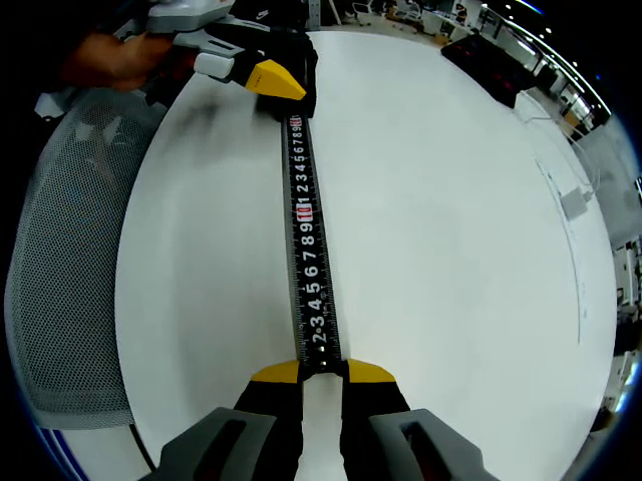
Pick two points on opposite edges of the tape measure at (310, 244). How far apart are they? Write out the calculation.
Real span ≈ 2.3 cm
Edges: (288, 247), (326, 242)
Span in pixels = √((326 − 288)² + (247 − 242)²) = 38 px
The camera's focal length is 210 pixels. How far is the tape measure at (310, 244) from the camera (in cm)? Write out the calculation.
Depth = focal length × real span / span in pixels = 210 × 2.3 / 38 = 12.7 cm
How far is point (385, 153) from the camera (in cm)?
16.3
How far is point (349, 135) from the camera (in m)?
0.17
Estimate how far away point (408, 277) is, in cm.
13.7
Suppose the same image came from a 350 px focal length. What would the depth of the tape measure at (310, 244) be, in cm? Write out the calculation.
Depth = focal length × real span / span in pixels = 350 × 2.3 / 38 = 21.2 cm
